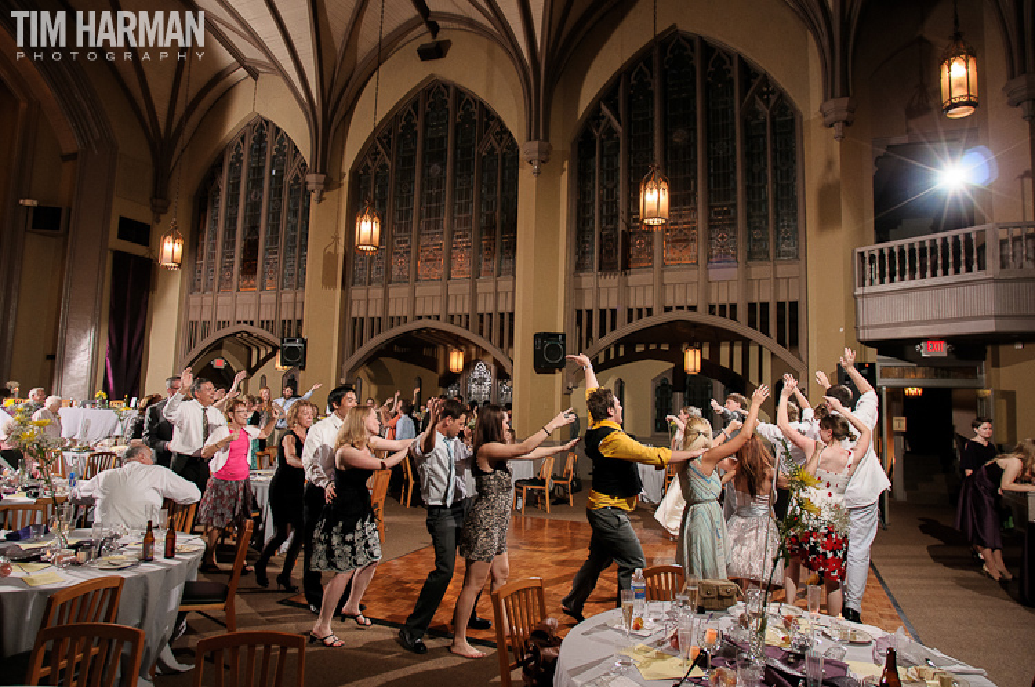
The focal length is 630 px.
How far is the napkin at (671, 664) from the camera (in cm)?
229.7
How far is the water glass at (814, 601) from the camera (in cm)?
271.1
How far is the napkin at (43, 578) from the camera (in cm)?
313.7
